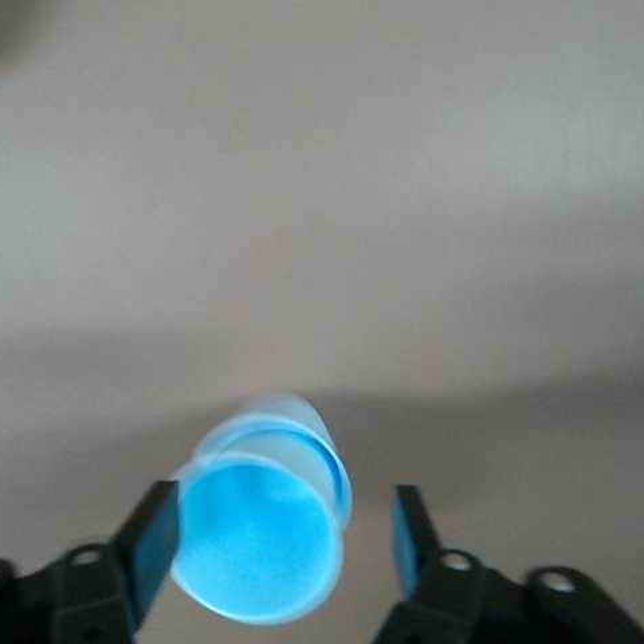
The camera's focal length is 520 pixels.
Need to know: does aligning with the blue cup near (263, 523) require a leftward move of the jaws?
yes
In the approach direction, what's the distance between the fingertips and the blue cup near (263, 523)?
about 4.2cm
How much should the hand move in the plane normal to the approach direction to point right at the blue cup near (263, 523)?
left 1.2cm / down 2.0cm
